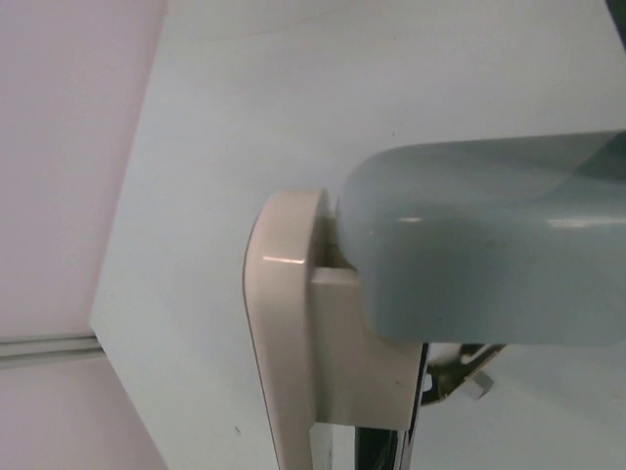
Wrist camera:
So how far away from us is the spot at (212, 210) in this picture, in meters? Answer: Around 0.329 meters.
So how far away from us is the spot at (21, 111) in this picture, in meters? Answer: Around 0.456 meters.
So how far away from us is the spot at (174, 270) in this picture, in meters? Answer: Around 0.404 meters.
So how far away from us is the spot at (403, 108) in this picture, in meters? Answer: Around 0.190 meters.
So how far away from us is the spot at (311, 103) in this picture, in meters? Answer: Around 0.231 meters.
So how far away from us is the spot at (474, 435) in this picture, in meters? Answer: Around 0.201 meters.
